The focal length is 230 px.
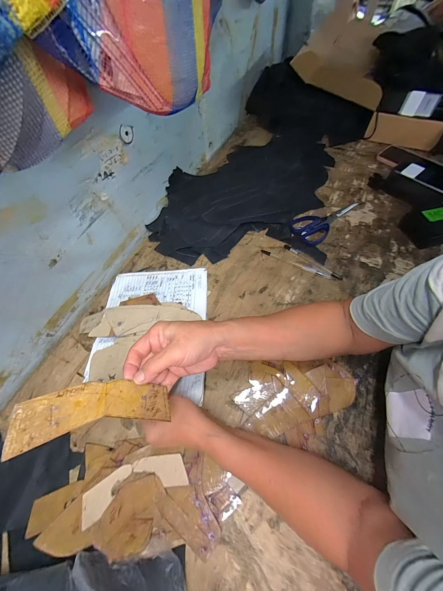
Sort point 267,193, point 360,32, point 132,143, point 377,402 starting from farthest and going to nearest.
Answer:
point 360,32
point 267,193
point 132,143
point 377,402

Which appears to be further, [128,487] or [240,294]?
[240,294]

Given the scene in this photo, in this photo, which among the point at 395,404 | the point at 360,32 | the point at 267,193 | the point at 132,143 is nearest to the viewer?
the point at 395,404

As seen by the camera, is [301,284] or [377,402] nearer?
[377,402]

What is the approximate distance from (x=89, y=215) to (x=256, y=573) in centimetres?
57.1

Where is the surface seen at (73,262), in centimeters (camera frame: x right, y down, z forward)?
(-27.4, -6.1, 43.0)

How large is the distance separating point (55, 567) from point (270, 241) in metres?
0.59

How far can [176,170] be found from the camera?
599mm

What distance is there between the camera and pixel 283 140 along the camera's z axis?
2.242 ft

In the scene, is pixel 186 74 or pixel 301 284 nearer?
pixel 186 74

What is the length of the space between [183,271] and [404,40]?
90.1 cm

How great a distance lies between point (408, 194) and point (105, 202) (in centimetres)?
66.2

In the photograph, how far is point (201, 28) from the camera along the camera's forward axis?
0.28 meters

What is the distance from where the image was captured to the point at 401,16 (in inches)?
29.89

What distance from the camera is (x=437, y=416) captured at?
9.24 inches

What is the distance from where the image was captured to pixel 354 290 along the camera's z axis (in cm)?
45.3

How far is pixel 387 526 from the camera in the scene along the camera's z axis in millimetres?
225

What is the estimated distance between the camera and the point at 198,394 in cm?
35.0

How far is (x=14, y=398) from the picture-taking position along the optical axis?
39.4cm

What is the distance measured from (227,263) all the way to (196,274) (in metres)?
0.07

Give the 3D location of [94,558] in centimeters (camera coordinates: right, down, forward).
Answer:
(-14.9, 30.8, 27.3)

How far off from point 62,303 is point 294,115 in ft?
2.68

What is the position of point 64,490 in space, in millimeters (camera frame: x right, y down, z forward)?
(-218, 269, 322)
